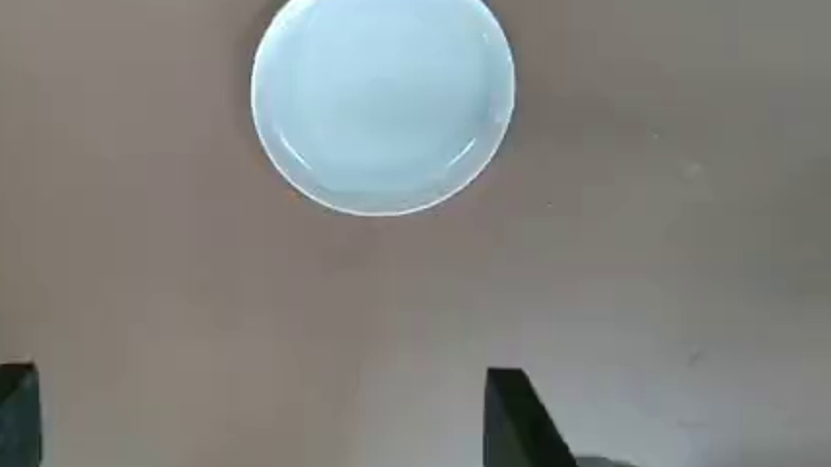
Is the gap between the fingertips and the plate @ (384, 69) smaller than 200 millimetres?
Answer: No
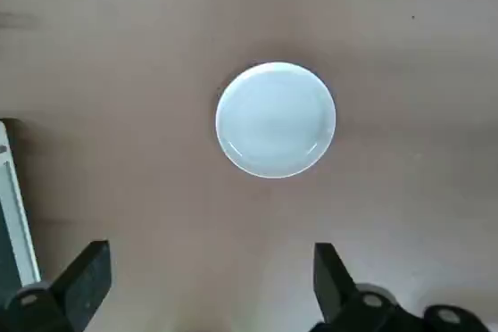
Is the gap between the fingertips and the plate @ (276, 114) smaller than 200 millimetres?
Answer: No
